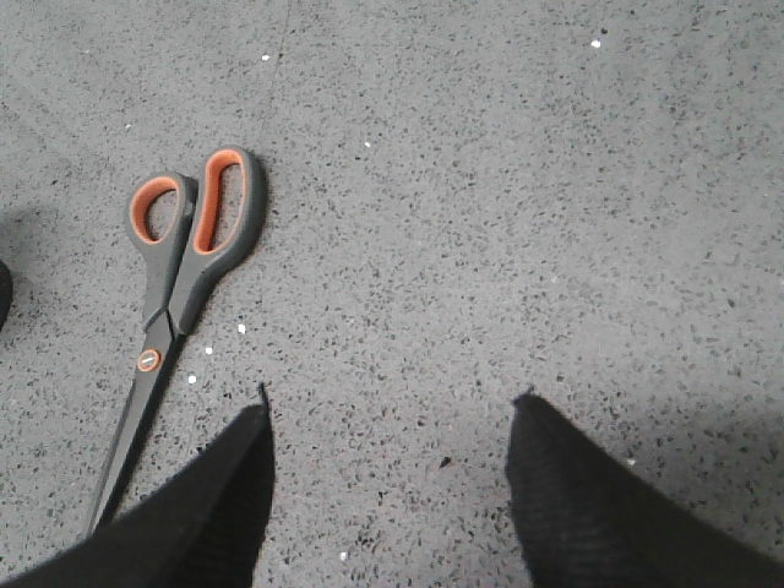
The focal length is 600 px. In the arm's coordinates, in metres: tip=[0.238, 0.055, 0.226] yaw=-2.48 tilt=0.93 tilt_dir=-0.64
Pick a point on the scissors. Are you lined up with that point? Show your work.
Scissors: pixel (186, 266)
Where the gripper would land, going straight down: (507, 522)
Gap right in the image ≈ -0.137 m
Gap up in the image ≈ 0.123 m
Image right, in the arm's axes = (cos(yaw), sin(yaw)) = (cos(-2.48), sin(-2.48)) = (-0.789, -0.614)
Image up, in the arm's axes = (-sin(yaw), cos(yaw)) = (0.614, -0.789)
Move = gap right × image right + gap up × image up = -0.137 × (-0.789, -0.614) + 0.123 × (0.614, -0.789) = (0.184, -0.013) m
Target = tip + move = (0.238, 0.055) + (0.184, -0.013) = (0.422, 0.042) m
Distance to move = √(0.184² + (-0.013)²) = 0.184 m
Lined up (within 0.02 m)? 0.184 ≥ 0.02, so no
